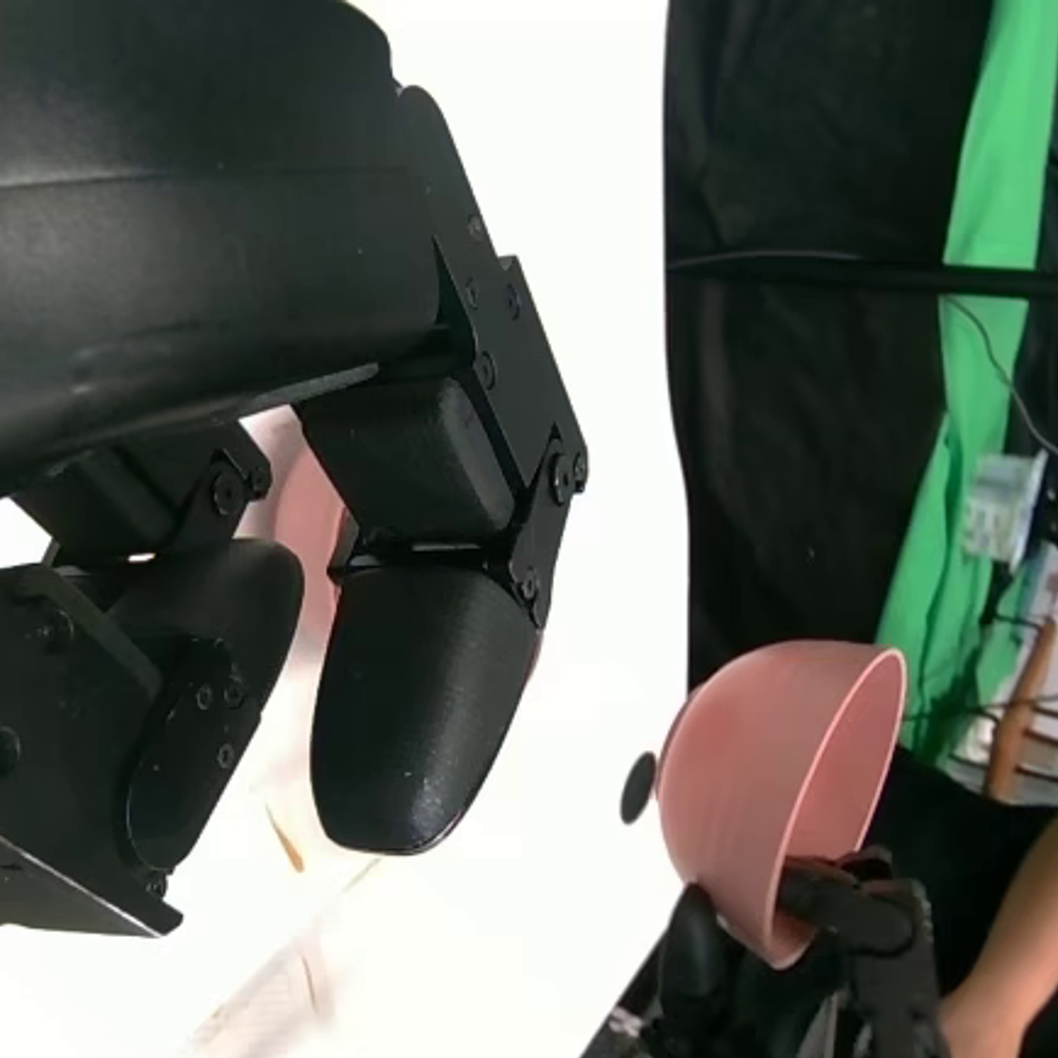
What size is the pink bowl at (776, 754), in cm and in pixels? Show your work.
Actual size ≈ 9.5 cm
Opposite edges: (717, 907), (823, 642)
Size in the image = sqrt((823 - 717)^2 + (907 - 642)^2) = 285 px
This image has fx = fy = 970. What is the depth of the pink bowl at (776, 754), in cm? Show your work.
Depth = focal length * actual size / size in the image = 970 * 9.5 / 285 = 32.3 cm
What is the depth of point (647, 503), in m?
0.647
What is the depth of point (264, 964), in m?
0.430
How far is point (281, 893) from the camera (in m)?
0.429
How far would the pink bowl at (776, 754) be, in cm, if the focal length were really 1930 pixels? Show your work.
Depth = focal length * actual size / size in the image = 1930 * 9.5 / 285 = 64.3 cm
